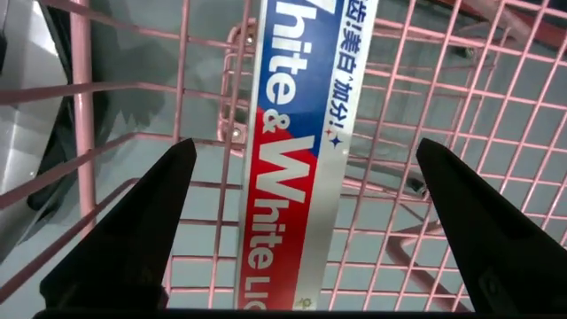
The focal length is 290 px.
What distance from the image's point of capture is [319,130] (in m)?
0.094

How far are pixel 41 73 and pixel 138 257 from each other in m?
0.550

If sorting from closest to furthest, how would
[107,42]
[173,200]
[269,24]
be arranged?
[269,24] < [173,200] < [107,42]

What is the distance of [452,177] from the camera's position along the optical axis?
10.3 centimetres

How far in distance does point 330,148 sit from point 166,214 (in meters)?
0.060

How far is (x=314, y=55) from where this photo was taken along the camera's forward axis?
3.43 inches

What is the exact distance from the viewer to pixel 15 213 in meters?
0.539

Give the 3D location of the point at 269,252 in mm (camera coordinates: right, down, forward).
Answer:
(-5, 32, 105)

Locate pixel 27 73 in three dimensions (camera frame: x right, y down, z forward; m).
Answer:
(-0.409, -0.147, 0.457)

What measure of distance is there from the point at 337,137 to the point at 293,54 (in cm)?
3.0

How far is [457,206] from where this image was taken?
98mm

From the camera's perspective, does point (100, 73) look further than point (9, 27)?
Yes

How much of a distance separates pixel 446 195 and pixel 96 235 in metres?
0.113

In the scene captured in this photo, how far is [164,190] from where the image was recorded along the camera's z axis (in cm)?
9.7

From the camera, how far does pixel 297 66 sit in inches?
3.43

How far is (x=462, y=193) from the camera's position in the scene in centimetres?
9.6

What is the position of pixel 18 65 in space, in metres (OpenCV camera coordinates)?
(-0.419, -0.158, 0.451)

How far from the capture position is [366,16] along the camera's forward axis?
0.087 m

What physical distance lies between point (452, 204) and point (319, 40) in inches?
2.88

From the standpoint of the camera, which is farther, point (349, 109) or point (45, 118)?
point (45, 118)

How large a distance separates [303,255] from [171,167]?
0.059 meters

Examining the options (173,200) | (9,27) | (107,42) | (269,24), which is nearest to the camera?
(269,24)

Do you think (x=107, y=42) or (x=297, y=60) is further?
(x=107, y=42)
